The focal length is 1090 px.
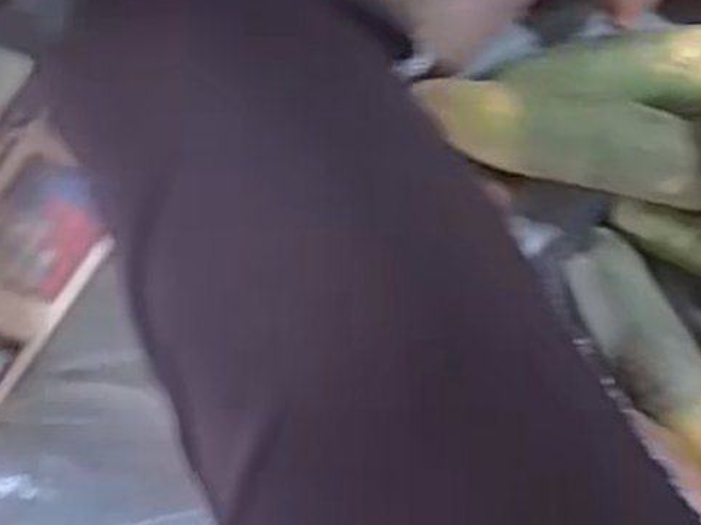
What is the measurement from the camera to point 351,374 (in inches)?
14.71

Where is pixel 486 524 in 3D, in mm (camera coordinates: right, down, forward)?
(47, 88, 381)

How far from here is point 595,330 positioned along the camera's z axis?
0.678m

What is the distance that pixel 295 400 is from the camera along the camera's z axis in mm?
372

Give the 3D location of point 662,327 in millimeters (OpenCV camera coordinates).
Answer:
(190, 39, 662)

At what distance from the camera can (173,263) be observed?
1.169 feet

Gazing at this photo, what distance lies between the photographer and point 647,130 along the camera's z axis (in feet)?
2.051

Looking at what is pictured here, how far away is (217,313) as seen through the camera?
362 millimetres

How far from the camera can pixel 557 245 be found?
700 millimetres

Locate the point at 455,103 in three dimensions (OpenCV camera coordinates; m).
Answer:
(0.061, -0.091, 0.617)

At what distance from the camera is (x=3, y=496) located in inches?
28.11

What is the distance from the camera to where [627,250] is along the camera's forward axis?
0.683 metres

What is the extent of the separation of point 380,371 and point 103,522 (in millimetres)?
404
